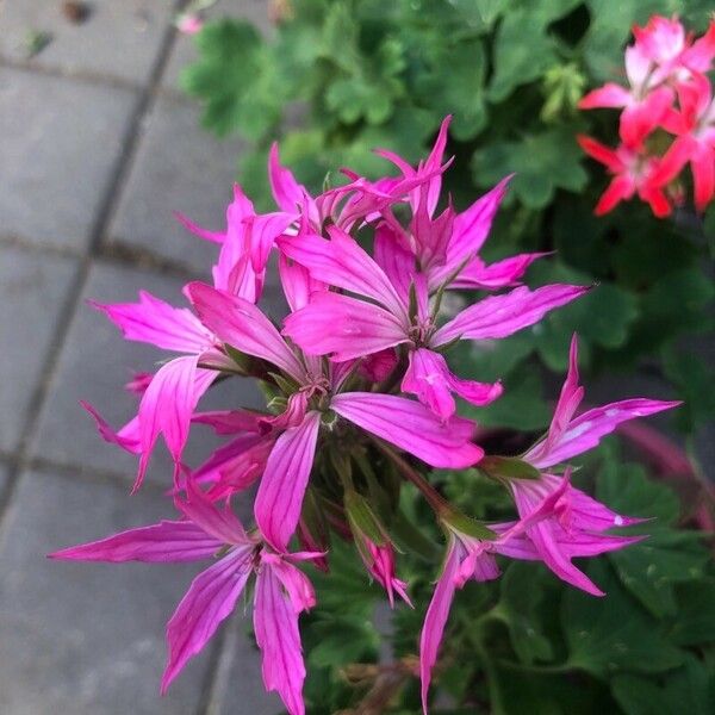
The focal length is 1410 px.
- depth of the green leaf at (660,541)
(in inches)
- about 11.8 inches
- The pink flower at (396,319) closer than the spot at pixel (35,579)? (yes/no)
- yes
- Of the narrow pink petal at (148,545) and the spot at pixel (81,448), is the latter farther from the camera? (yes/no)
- yes
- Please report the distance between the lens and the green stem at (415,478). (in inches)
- about 8.7 inches
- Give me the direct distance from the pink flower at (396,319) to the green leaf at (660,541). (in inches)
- about 4.5 inches
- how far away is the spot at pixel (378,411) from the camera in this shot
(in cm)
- about 20.7 centimeters
